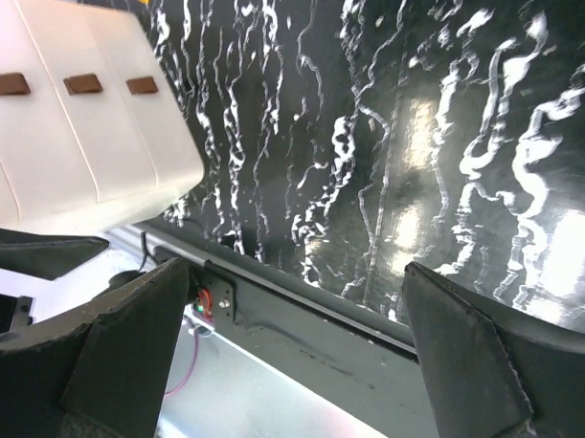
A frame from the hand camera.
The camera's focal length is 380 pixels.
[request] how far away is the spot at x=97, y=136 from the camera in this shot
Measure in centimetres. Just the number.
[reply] 43.7
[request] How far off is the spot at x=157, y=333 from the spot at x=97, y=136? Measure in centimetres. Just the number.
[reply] 39.3
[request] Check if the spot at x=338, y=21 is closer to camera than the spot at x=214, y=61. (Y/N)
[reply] Y
